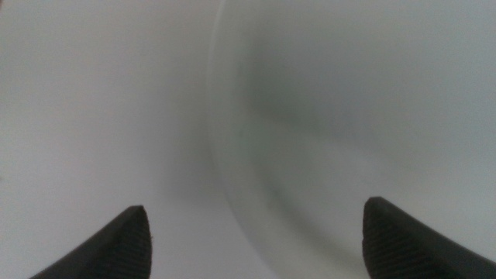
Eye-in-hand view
gripper-frame in-plane TCP move to the white bowl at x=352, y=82: Right: 4 centimeters, up: 4 centimeters
the white bowl offset from fingertips along pointing direction: 5 centimeters
